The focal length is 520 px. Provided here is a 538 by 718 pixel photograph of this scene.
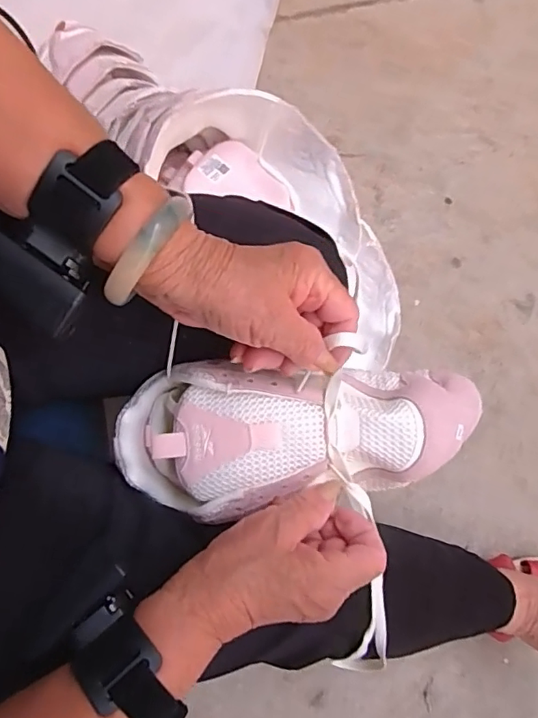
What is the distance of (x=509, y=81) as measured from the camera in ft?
2.78

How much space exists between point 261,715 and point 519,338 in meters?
0.60

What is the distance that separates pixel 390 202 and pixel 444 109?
17.1 centimetres

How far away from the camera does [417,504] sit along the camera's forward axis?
0.70 meters

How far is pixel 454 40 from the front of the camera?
33.86 inches

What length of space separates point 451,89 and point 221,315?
751 millimetres

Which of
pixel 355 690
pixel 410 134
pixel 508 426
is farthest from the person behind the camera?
pixel 410 134

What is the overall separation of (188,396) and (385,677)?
0.52 m

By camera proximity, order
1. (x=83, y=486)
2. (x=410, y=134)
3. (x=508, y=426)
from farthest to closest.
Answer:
(x=410, y=134) → (x=508, y=426) → (x=83, y=486)

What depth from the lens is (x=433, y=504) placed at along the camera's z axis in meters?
0.69

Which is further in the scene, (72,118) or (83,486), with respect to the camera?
(83,486)

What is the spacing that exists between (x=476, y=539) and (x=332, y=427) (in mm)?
460

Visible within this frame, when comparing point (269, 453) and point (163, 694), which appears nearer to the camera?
point (163, 694)

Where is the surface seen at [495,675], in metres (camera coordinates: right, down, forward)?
(0.281, 0.394, 0.645)

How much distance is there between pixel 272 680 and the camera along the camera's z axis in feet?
2.08

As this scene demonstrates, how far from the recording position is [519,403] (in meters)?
0.73

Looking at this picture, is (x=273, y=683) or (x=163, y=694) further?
(x=273, y=683)

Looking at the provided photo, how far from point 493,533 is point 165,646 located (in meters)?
0.56

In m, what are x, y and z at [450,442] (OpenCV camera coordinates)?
(0.117, 0.055, 0.341)

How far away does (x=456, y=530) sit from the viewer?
2.240 feet

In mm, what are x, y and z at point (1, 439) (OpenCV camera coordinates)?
(-165, 50, 312)

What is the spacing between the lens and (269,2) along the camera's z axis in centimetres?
83.0

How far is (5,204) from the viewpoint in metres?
0.27
